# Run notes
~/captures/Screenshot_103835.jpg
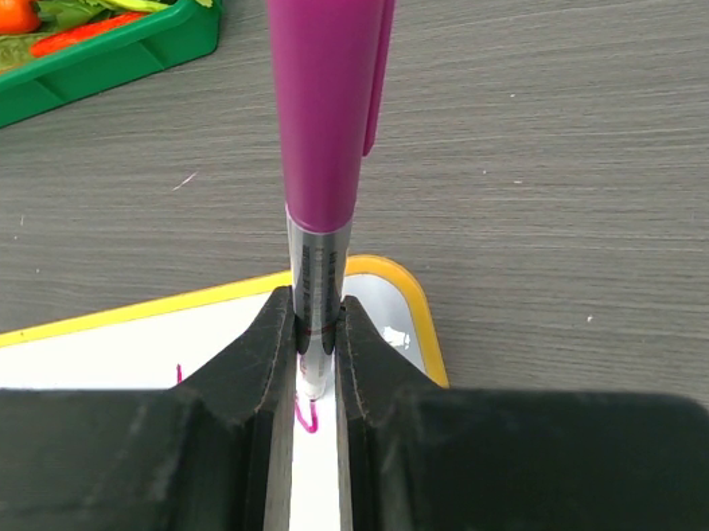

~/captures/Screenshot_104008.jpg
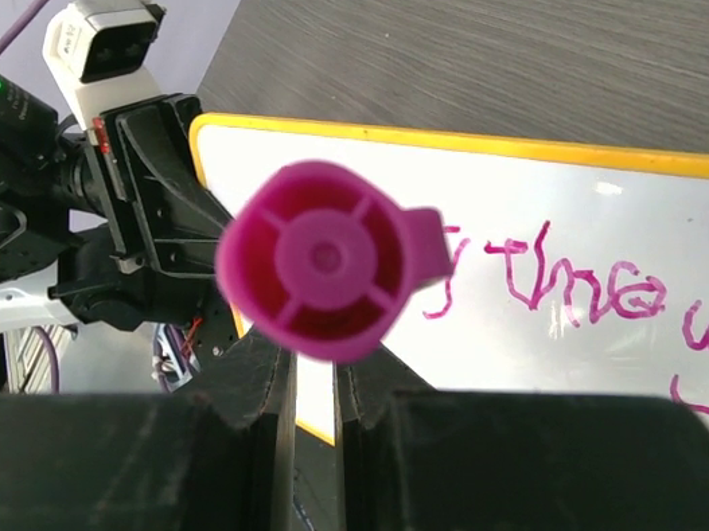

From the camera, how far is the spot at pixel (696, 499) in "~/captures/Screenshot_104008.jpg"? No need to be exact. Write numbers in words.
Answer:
Three centimetres
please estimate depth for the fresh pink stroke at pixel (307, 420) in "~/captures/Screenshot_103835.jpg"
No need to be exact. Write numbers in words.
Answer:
Twenty centimetres
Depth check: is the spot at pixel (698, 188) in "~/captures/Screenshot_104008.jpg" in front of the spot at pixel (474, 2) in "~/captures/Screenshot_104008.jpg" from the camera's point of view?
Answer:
Yes
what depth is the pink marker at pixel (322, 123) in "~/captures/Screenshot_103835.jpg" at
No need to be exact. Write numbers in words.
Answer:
Six centimetres
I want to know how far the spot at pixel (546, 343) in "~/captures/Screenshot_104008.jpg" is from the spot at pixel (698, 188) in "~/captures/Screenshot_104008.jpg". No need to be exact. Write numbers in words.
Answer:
Eight centimetres
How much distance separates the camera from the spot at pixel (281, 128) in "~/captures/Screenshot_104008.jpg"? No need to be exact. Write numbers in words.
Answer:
Twenty-four centimetres
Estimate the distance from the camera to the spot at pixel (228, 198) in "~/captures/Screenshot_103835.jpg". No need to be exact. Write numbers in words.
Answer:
Forty centimetres
